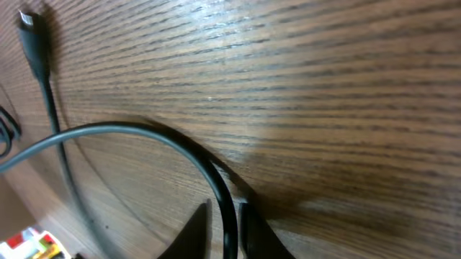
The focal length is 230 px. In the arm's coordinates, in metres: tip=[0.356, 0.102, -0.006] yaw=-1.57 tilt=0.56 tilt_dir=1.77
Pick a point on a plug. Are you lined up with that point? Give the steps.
Plug: pixel (34, 36)
Where the gripper would land: (227, 214)
Offset right in the image ≈ -0.125 m
Offset up in the image ≈ 0.058 m
Image right, in the arm's axes = (cos(yaw), sin(yaw)) = (cos(-1.57), sin(-1.57)) = (0.001, -1.000)
Image up, in the arm's axes = (-sin(yaw), cos(yaw)) = (1.000, 0.001)
Move = offset right · image right + offset up · image up = -0.125 · (0.001, -1.000) + 0.058 · (1.000, 0.001) = (0.058, 0.125) m
Goal = tip + move = (0.356, 0.102) + (0.058, 0.125) = (0.414, 0.227) m
Distance to move = √(0.058² + 0.125²) = 0.138 m
Lined up (within 0.02 m)? 0.138 ≥ 0.02, so no
